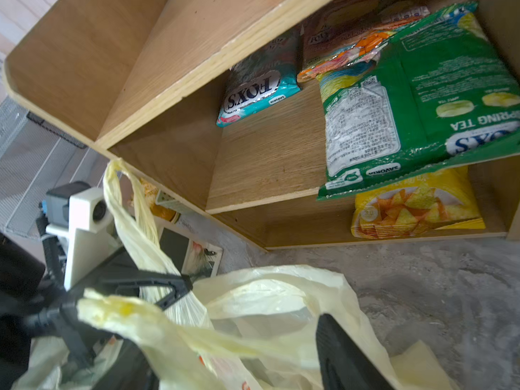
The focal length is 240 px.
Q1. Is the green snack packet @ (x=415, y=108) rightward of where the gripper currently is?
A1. yes

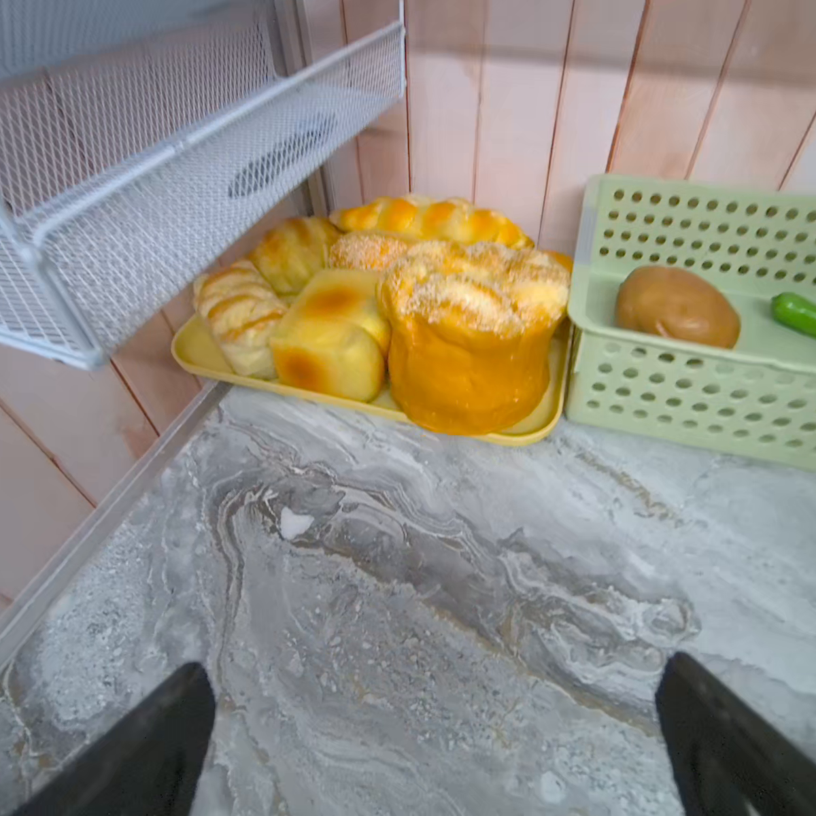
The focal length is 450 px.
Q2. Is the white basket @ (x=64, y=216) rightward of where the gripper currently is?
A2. no

